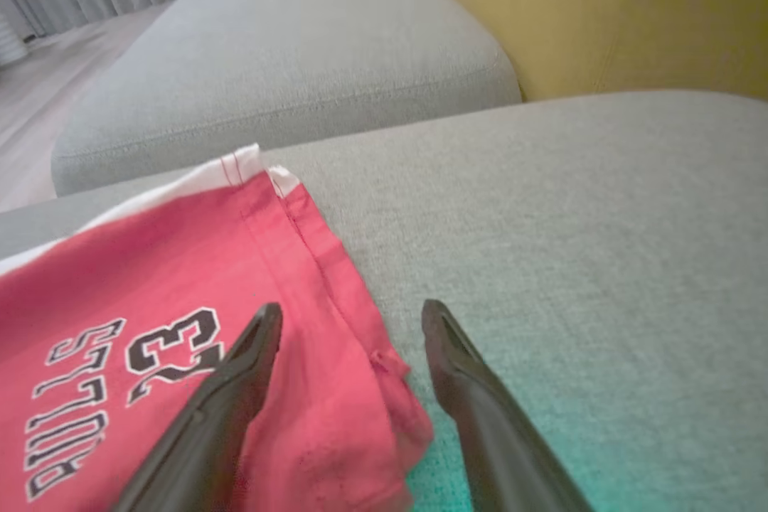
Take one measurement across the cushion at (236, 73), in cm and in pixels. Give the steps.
Physical span ≈ 48.9 cm
Opposite edges: (76, 106), (478, 24)
Apparent span = sqrt((478 - 76)^2 + (106 - 24)^2) = 410 px
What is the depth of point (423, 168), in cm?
18.5
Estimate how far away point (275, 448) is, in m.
0.091
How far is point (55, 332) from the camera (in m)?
0.131
